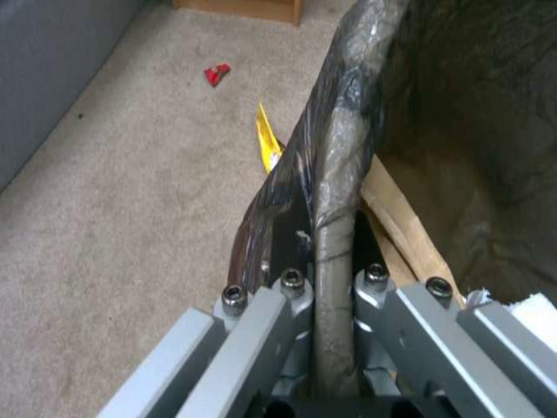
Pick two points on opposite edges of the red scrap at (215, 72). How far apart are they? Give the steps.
Real span ≈ 6.3 cm
Edges: (207, 80), (225, 63)
Span in pixels = √((225 − 207)² + (80 − 63)²) = 25 px
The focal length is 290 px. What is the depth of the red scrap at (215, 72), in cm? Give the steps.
Depth = focal length × real span / span in pixels = 290 × 6.3 / 25 = 73.1 cm
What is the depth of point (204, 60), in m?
0.744
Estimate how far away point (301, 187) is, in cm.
13.8
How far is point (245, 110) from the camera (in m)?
0.648
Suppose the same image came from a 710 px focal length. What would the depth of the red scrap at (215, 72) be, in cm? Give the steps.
Depth = focal length × real span / span in pixels = 710 × 6.3 / 25 = 178.9 cm
